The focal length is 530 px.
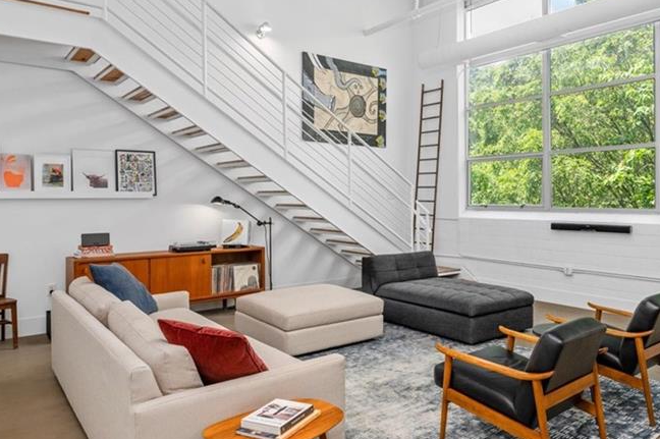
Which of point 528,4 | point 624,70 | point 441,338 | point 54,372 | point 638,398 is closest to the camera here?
point 638,398

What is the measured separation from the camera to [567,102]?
694 cm

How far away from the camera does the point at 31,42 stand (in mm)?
5102

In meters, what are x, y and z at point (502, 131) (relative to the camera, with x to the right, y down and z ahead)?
(2.65, -1.34, 7.83)

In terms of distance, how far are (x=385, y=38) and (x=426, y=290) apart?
4724mm

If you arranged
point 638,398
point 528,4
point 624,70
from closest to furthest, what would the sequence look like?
point 638,398
point 624,70
point 528,4

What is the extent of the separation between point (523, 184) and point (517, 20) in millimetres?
2457

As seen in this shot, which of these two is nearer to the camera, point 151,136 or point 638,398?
point 638,398

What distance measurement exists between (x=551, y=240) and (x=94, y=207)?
18.5 feet

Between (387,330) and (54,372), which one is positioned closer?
(54,372)

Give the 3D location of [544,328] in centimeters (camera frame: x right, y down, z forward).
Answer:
(166, 84, 401)

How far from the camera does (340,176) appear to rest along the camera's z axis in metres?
8.05

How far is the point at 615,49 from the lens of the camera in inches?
250

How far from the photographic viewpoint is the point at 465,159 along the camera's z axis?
27.4 feet

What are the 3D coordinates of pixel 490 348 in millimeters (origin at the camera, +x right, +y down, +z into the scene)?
(1037, 828, 3370)

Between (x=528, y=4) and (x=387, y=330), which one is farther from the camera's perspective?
(x=528, y=4)

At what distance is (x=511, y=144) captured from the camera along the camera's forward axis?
7722 millimetres

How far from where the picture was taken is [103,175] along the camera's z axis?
248 inches

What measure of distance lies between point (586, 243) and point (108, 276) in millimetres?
5402

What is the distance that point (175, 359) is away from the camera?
8.57ft

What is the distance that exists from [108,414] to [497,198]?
650 centimetres

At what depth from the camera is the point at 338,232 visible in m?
7.13

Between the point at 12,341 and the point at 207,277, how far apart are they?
1.95 meters
